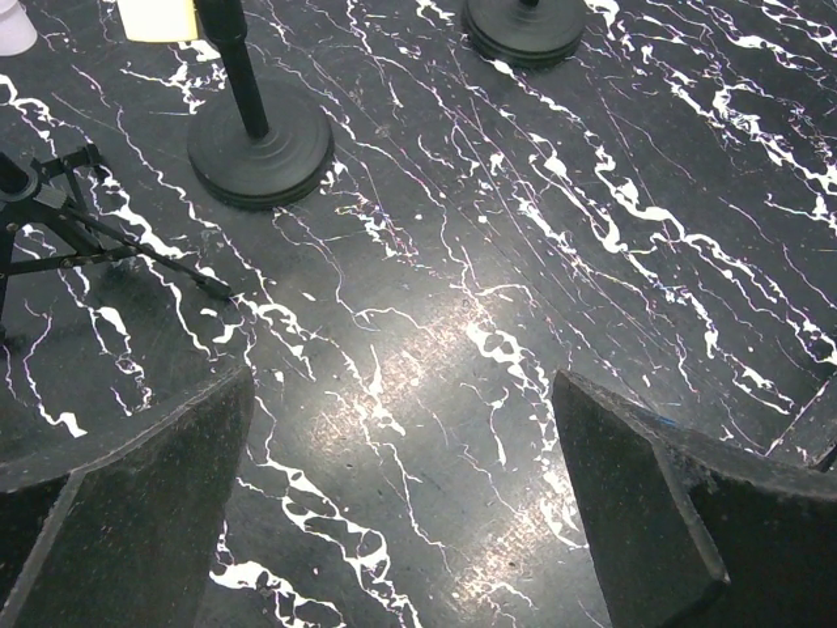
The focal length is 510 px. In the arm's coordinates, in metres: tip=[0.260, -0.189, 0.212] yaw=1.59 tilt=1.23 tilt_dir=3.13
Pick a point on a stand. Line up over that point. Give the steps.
Stand: at (527, 33)
Going straight down, the gripper lands at: (381, 451)
Offset right in the picture ≈ 0.117 m
Offset up in the picture ≈ 0.345 m
Picture right, in the arm's axes = (cos(yaw), sin(yaw)) = (cos(1.59), sin(1.59)) = (-0.019, 1.000)
Picture up, in the arm's axes = (-sin(yaw), cos(yaw)) = (-1.000, -0.019)
Move = offset right × picture right + offset up × picture up = 0.117 × (-0.019, 1.000) + 0.345 × (-1.000, -0.019) = (-0.347, 0.110) m
Target = tip + move = (0.260, -0.189) + (-0.347, 0.110) = (-0.087, -0.079) m
Length of the move = √((-0.347)² + 0.110²) = 0.364 m
Lined up to begin with (within 0.02 m)? 0.364 ≥ 0.02, so no
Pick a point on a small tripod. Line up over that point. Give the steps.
Small tripod: at (30, 202)
Going straight down, the gripper lands at: (381, 451)
Offset right in the picture ≈ -0.192 m
Offset up in the picture ≈ 0.116 m
Picture right, in the arm's axes = (cos(yaw), sin(yaw)) = (cos(1.59), sin(1.59)) = (-0.019, 1.000)
Picture up, in the arm's axes = (-sin(yaw), cos(yaw)) = (-1.000, -0.019)
Move = offset right × picture right + offset up × picture up = -0.192 × (-0.019, 1.000) + 0.116 × (-1.000, -0.019) = (-0.112, -0.194) m
Target = tip + move = (0.260, -0.189) + (-0.112, -0.194) = (0.148, -0.383) m
Length of the move = √((-0.112)² + (-0.194)²) = 0.224 m
Lined up to begin with (within 0.02 m)? 0.224 ≥ 0.02, so no
